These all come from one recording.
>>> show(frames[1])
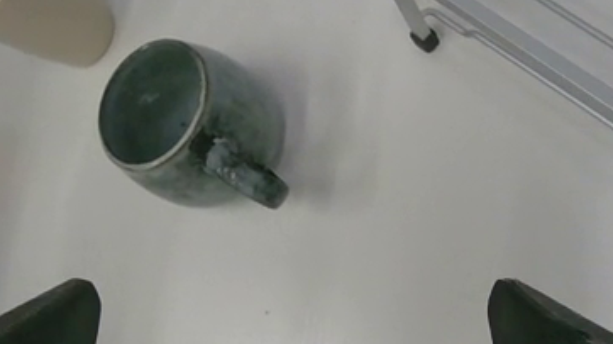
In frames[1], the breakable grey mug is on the left.
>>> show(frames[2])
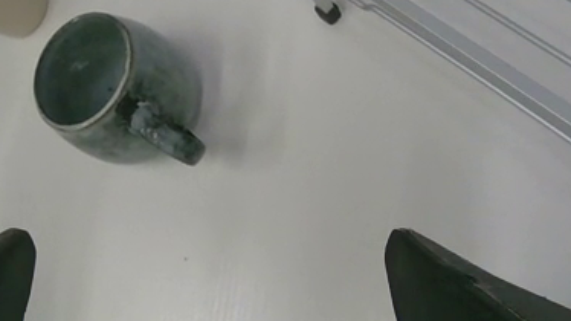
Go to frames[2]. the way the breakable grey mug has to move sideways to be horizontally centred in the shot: right.
